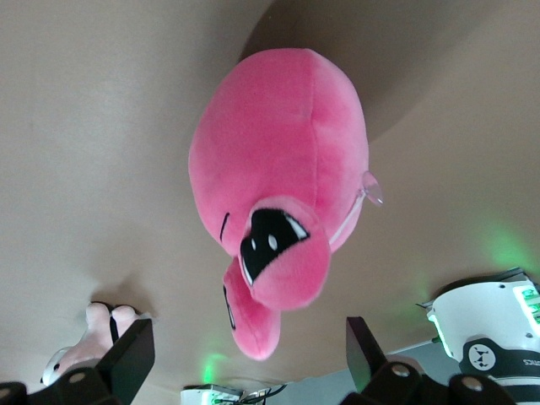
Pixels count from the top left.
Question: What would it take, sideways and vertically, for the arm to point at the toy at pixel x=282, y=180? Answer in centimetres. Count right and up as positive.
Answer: (1.7, 7.0)

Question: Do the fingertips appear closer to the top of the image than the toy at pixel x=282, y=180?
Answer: no

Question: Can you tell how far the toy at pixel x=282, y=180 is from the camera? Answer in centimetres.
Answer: 18.9

